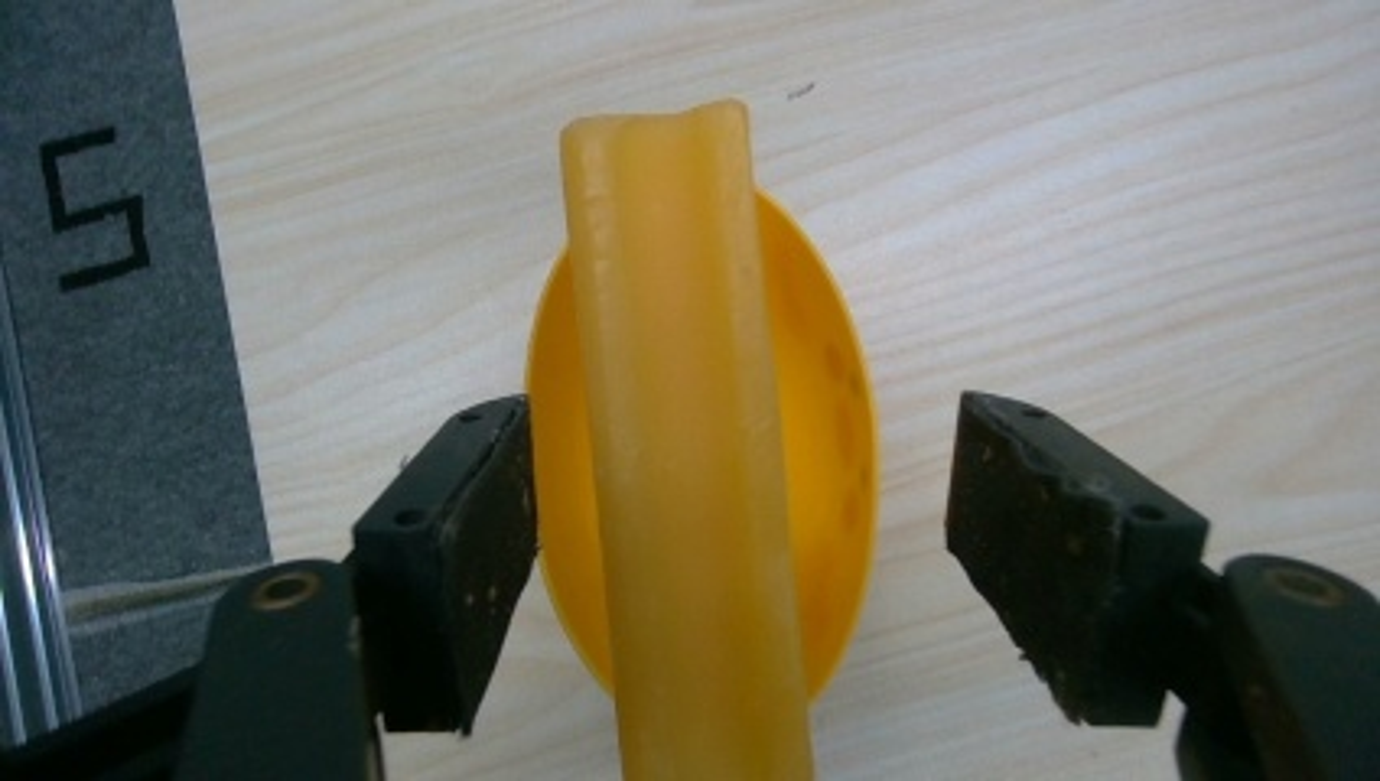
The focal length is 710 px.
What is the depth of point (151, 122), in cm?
98.4
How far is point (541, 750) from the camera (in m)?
0.20
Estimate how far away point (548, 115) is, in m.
0.23
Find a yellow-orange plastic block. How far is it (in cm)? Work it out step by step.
Position in the image: (659, 170)
Endpoints: (594, 456), (778, 438)
Size in the image = √((778 - 594)² + (456 - 438)²) = 185 px
Actual size ≈ 2.8 cm
Distance = focal length · actual size / size in the image = 710 · 2.8 / 185 = 10.7 cm
